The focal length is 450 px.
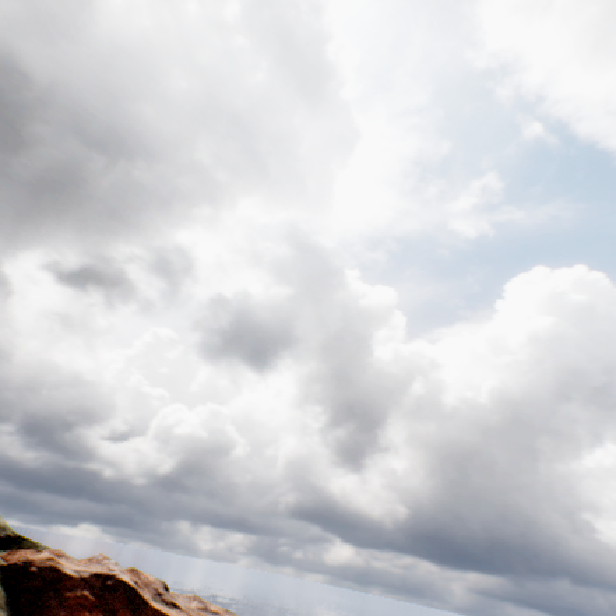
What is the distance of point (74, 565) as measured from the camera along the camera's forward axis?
143 feet

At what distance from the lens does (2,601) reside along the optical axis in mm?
33094

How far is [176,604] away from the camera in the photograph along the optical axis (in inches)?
2122

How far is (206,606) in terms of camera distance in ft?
189

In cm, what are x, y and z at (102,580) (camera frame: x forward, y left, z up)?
(3766, 1789, -2349)

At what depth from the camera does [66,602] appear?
35586mm

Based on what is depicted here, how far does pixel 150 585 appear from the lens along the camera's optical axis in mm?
52706

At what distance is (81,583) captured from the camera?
37.1 meters

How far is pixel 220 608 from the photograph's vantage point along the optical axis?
60.5 meters

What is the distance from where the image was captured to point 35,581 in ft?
118
